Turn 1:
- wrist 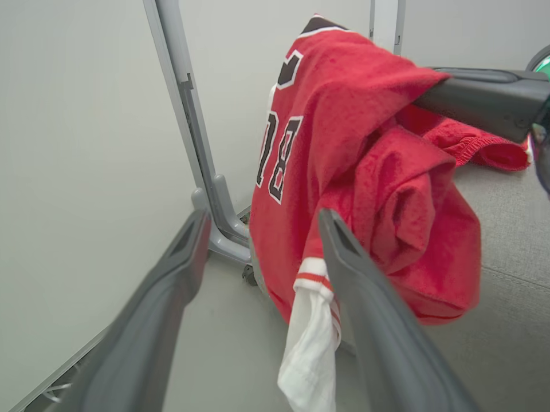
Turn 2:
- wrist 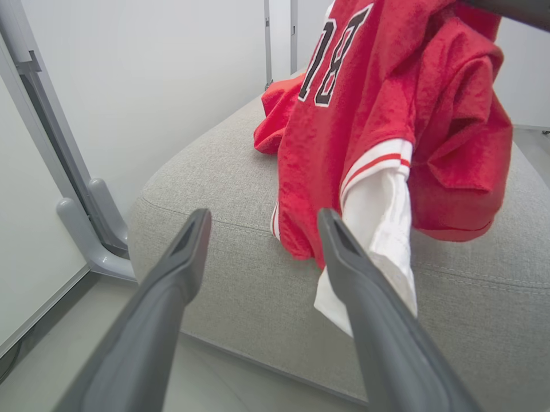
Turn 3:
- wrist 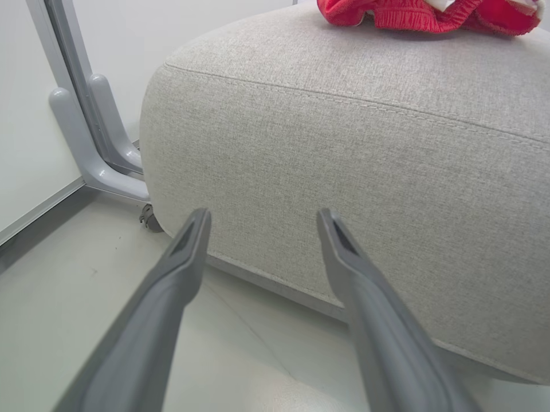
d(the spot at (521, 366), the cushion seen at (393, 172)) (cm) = 23
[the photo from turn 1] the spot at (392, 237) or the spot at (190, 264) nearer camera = spot at (190, 264)
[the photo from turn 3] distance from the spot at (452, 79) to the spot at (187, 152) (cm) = 24
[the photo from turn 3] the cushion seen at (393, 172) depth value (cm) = 21
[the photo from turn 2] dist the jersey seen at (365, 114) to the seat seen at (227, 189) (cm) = 21
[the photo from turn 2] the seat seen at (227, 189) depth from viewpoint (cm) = 34
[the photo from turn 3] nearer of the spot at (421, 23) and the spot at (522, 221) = spot at (522, 221)
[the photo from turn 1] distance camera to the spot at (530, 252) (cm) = 28
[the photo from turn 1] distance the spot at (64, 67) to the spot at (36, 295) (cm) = 38
